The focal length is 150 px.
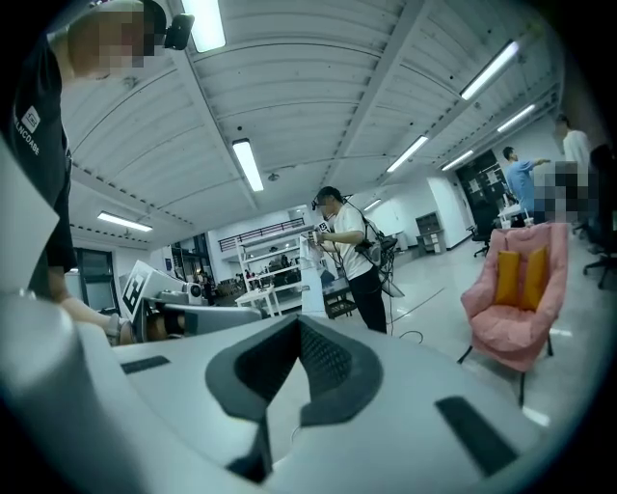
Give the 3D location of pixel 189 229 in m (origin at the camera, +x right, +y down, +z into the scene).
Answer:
(-3.006, -0.481, 3.384)

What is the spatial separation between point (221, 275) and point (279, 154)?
436.0cm

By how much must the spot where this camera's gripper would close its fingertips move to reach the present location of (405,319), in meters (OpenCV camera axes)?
(1.285, 0.838, 1.339)

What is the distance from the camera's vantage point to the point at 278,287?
321.7 centimetres

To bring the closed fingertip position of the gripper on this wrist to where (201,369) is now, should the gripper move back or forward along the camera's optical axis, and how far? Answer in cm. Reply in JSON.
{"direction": "back", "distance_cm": 6.4}

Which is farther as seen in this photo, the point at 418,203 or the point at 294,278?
the point at 418,203

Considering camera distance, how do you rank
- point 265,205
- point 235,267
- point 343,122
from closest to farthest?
point 343,122
point 265,205
point 235,267

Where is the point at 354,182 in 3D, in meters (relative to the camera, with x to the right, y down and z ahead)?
(1.553, -1.853, 3.877)

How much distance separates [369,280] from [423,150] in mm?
3934

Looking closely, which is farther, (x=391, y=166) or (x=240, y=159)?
(x=391, y=166)

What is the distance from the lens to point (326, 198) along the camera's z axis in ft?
4.198

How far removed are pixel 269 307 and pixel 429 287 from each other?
2735 mm

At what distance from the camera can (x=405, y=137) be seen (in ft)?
7.206

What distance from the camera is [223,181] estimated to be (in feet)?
7.612

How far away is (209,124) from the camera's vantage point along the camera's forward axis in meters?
1.085

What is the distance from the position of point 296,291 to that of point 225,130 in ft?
12.074

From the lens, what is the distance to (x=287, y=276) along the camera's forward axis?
3.258m

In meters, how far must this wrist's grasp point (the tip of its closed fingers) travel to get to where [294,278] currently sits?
3.243

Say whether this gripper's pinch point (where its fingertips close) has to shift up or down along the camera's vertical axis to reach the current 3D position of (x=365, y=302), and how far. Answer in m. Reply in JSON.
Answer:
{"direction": "down", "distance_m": 0.413}

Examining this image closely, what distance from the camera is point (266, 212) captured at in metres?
3.675

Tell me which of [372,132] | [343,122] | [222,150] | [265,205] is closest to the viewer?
[222,150]

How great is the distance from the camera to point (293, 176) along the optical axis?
2822mm

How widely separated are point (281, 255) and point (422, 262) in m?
3.765

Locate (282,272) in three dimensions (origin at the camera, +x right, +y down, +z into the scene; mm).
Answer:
(-404, 589, 3293)

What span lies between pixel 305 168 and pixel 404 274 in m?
3.264

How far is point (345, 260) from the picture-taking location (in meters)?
1.203

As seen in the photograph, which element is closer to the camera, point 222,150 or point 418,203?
point 222,150
